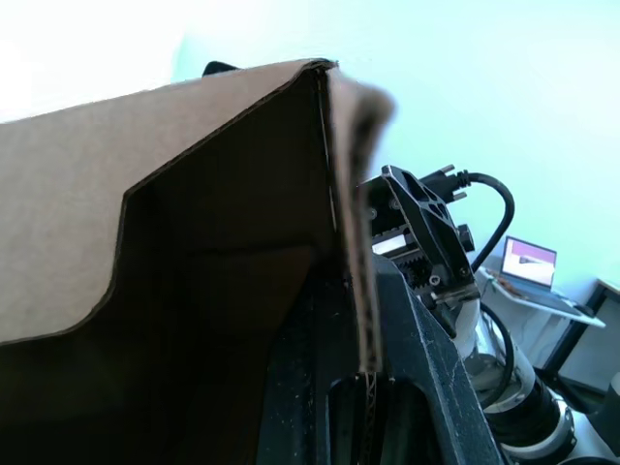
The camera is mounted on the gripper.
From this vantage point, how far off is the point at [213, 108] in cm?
6.2cm

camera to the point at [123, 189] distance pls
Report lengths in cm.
6.1cm

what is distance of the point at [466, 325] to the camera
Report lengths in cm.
23.8cm

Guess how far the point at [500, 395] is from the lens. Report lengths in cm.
29.4cm

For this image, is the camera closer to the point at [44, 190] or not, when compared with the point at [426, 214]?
yes

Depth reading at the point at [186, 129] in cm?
6.1cm

